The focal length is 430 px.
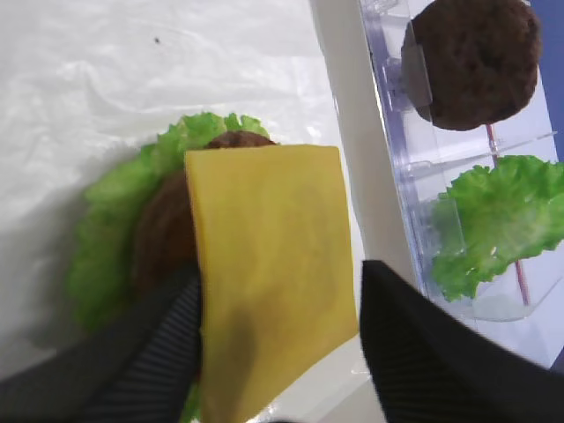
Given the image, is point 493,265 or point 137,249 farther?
point 493,265

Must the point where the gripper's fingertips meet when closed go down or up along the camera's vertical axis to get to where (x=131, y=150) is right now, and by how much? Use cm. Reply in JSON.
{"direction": "up", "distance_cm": 4.4}

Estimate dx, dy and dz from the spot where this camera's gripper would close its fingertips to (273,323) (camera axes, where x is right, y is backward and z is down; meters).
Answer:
(-0.004, -0.018, 0.015)

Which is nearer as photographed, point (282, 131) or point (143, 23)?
point (143, 23)

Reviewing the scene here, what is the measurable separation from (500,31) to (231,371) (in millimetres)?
244

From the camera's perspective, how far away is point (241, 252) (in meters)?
0.127

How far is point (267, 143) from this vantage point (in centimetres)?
16.3

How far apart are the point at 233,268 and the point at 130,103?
0.292 ft

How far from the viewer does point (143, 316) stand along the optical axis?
8.6 centimetres

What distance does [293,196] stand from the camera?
0.154 metres

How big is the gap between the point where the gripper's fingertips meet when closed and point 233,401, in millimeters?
36

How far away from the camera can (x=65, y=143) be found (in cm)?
15.6

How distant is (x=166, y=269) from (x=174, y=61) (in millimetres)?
100

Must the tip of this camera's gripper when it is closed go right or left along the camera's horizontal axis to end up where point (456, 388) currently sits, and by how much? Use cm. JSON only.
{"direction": "right", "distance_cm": 2.4}

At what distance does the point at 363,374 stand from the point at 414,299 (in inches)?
6.93

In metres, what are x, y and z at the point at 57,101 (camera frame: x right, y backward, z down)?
(-0.081, -0.156, -0.032)

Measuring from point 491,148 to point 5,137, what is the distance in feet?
1.286

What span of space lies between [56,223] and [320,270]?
0.313 feet

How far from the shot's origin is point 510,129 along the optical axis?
17.60 inches

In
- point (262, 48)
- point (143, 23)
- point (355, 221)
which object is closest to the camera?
point (143, 23)

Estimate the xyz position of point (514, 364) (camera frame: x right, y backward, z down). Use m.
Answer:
(0.036, -0.069, 0.027)

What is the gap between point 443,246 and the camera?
298mm

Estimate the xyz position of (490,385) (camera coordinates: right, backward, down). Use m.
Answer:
(0.029, -0.061, 0.027)

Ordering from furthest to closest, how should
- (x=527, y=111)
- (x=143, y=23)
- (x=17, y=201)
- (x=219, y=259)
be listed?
(x=527, y=111) → (x=143, y=23) → (x=17, y=201) → (x=219, y=259)

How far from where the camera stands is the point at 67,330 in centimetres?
14.8

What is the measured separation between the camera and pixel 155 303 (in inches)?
3.58

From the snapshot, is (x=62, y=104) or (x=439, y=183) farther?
(x=439, y=183)
